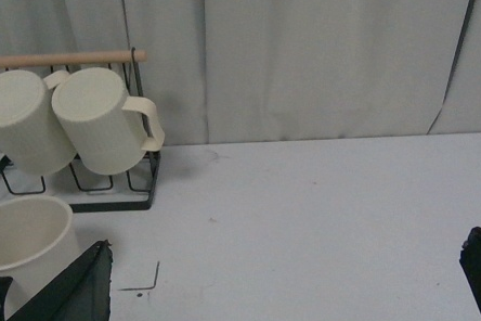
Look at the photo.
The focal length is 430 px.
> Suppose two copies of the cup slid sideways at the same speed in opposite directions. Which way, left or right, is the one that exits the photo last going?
Right
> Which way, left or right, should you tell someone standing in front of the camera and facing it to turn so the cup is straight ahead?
Right
